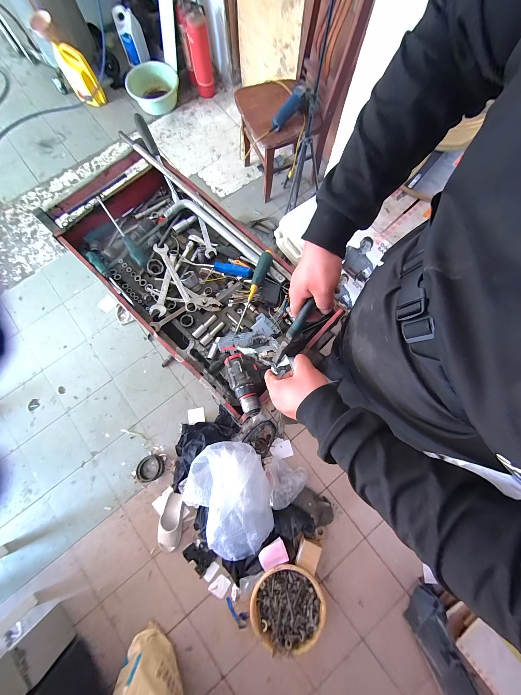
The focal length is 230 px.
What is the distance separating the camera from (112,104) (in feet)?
5.58

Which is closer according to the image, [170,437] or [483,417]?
[483,417]

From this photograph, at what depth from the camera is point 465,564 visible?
0.20m

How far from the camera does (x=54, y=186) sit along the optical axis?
156.8 centimetres

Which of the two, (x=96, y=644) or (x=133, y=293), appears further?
(x=96, y=644)

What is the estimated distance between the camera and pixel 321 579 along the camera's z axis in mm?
1135

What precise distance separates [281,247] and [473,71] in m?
1.23

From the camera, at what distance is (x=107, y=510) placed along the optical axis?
119.0 centimetres

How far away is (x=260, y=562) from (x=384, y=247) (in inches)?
58.46

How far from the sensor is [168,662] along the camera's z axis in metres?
1.01

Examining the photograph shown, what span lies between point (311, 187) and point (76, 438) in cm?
220.3

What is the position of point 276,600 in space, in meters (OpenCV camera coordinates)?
(0.074, 1.161, 1.053)

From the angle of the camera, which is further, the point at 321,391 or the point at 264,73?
the point at 264,73

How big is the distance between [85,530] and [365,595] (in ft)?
4.71

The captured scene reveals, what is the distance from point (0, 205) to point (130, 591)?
245.5cm

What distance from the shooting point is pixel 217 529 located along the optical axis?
977 millimetres

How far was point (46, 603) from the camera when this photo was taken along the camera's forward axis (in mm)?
1123

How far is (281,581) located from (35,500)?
132.2 cm

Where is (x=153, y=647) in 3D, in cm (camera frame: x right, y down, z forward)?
(-47.7, 133.0, 101.6)

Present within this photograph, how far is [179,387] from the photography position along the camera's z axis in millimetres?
1315

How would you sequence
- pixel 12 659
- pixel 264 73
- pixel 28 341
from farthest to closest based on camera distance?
1. pixel 264 73
2. pixel 28 341
3. pixel 12 659

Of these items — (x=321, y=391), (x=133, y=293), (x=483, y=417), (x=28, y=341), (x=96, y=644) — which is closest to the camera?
(x=483, y=417)

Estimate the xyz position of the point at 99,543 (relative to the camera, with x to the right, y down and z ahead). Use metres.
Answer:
(-0.816, 0.997, 1.164)
